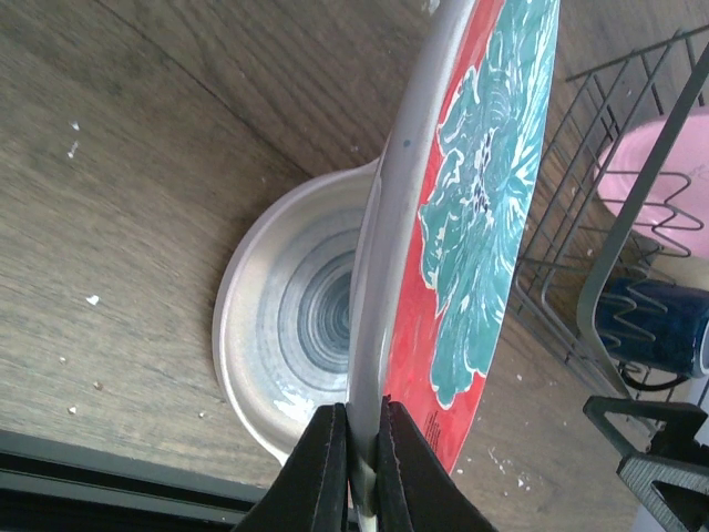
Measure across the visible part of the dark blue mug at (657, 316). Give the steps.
Physical size ≈ 8.6 cm
Opposite edges: (647, 365), (665, 283)
Size in pixels = √((665 - 647)² + (365 - 283)²) = 84 px
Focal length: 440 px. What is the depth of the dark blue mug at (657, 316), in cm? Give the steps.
Depth = focal length · physical size / size in pixels = 440 · 8.6 / 84 = 45.0 cm
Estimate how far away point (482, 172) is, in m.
0.172
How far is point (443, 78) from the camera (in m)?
0.074
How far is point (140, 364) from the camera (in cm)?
22.1
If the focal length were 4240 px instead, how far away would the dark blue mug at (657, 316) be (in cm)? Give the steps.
Depth = focal length · physical size / size in pixels = 4240 · 8.6 / 84 = 434.1 cm
